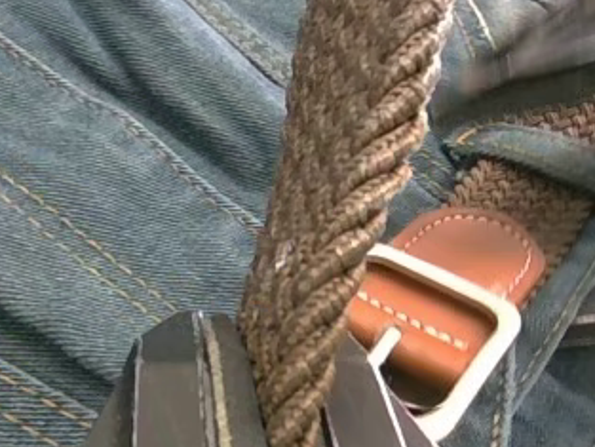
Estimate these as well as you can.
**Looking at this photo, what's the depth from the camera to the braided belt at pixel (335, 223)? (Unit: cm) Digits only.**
6.9

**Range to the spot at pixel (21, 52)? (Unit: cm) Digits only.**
16.7

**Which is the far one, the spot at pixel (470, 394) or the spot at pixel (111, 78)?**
spot at pixel (111, 78)

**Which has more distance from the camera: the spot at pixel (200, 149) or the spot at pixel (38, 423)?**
spot at pixel (200, 149)

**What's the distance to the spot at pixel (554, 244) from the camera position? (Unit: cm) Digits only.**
18.9

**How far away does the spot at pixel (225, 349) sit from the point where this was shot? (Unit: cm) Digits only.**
7.5

